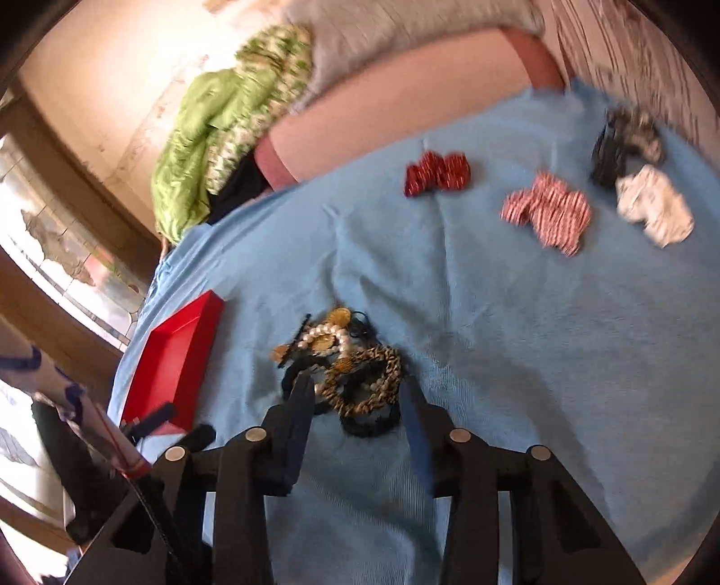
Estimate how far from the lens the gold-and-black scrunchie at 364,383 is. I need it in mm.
About 210 mm.
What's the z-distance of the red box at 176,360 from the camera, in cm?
About 41.5 cm.
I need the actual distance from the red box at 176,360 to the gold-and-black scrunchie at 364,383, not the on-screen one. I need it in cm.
About 38.9 cm.
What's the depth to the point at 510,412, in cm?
About 14.2 cm.
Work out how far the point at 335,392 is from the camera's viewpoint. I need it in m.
About 0.197 m.
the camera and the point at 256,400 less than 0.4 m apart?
Yes.
